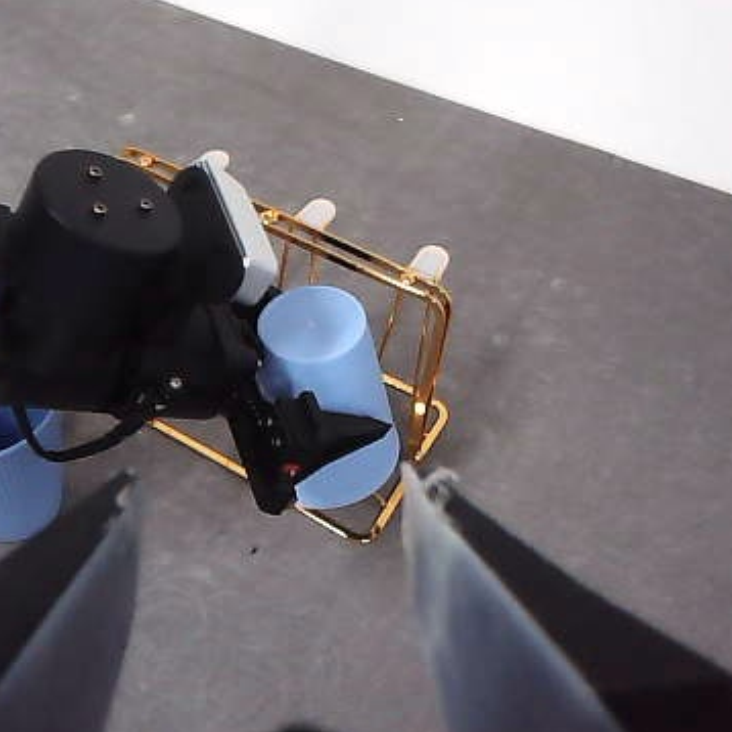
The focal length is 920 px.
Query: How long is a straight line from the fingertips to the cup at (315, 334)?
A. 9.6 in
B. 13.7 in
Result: A
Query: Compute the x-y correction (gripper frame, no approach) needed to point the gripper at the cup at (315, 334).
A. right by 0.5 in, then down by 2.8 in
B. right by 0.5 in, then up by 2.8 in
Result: A
